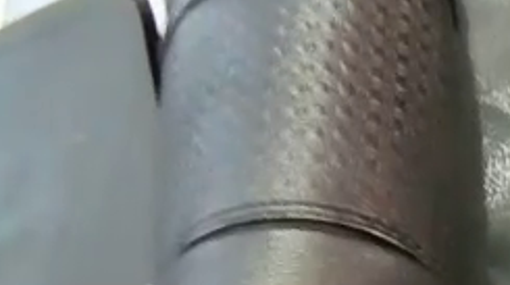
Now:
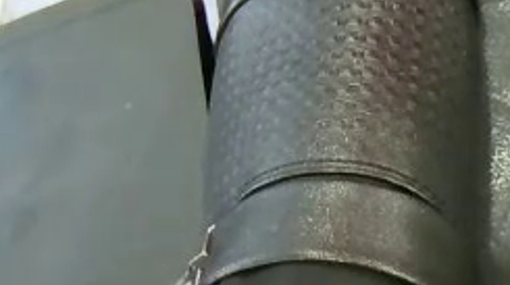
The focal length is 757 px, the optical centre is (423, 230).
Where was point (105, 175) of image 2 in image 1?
[62, 213]
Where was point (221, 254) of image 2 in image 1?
out of view
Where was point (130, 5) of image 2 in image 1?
[75, 23]
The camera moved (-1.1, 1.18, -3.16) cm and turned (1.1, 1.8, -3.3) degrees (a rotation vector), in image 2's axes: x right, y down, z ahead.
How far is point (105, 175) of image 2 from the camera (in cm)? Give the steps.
Same point in image 1: (62, 213)
Lens distortion: too large to triangulate
Estimated depth: about 26.5 cm
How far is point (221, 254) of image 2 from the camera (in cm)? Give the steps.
Same point in image 1: out of view, so can't triangulate
Estimated depth: about 16.9 cm
